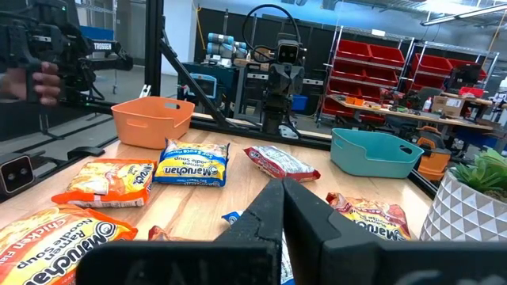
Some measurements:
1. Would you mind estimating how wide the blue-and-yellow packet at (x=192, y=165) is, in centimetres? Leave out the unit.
11.6
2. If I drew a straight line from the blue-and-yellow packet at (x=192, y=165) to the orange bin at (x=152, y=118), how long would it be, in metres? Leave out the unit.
0.166
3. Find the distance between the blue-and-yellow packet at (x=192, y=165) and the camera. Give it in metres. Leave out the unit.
0.451
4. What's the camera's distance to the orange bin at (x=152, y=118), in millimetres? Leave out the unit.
539
